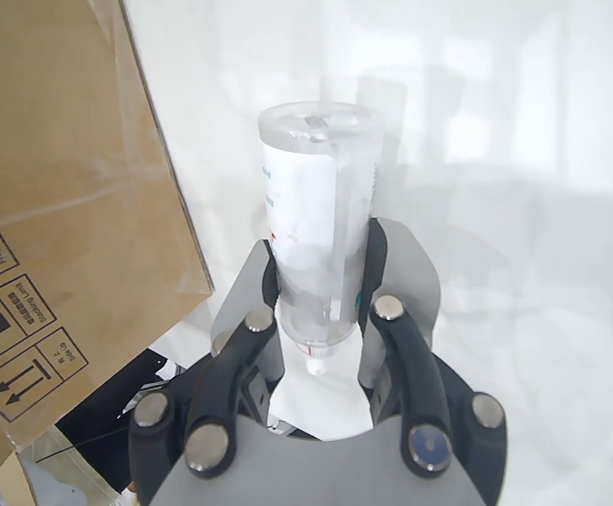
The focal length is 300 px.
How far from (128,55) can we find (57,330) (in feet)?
0.562

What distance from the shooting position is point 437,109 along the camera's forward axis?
0.114 m

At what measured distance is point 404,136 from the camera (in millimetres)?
127

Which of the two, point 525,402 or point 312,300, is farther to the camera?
point 525,402

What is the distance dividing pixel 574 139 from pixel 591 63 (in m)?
0.026

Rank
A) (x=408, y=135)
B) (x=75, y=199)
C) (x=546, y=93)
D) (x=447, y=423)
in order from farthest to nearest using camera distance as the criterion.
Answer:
(x=75, y=199)
(x=408, y=135)
(x=546, y=93)
(x=447, y=423)

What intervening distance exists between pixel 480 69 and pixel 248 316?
0.388ft

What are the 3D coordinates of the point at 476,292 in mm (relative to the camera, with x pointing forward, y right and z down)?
(148, 87, 22)

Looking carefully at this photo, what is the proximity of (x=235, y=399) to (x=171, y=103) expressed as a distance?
0.193 meters

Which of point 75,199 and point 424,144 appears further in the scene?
point 75,199

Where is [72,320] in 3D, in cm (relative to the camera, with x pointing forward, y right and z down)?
(18.8, -13.7, 4.0)

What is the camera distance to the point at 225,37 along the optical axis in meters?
0.146

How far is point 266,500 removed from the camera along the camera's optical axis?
5.9 cm

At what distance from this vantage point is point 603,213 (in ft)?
0.330

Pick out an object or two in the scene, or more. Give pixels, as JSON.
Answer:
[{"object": "clear plastic bottle", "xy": [317, 194]}]

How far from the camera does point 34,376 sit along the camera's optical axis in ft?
0.571

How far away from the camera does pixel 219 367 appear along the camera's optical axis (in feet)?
0.247

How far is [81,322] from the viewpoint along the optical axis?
0.193 m
